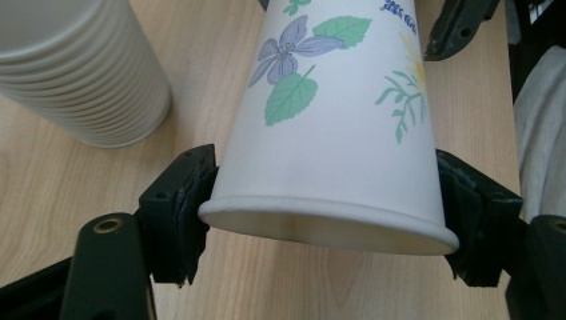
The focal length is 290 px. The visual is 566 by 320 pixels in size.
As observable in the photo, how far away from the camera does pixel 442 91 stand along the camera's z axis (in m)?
0.227

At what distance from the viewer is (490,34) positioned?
0.817 ft

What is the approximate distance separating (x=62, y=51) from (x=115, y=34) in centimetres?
2.4

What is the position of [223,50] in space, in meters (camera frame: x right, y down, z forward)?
(-0.045, -0.083, 0.217)

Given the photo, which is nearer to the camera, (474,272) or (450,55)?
(474,272)

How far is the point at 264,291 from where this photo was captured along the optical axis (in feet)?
0.570

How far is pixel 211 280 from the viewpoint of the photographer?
173mm

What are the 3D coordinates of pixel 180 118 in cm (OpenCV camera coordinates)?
(-7.0, -2.9, 19.9)

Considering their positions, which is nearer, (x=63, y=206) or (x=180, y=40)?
(x=63, y=206)

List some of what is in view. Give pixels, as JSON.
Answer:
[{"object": "floral paper cup", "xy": [334, 127]}]

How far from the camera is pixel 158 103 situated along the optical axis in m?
0.184

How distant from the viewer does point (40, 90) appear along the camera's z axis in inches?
4.72

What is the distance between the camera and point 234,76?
0.212 metres

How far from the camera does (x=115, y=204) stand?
0.587 feet

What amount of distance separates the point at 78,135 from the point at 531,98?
32.0 centimetres

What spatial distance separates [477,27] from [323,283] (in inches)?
5.97

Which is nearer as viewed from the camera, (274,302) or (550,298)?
(550,298)

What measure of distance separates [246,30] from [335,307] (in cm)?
20.6
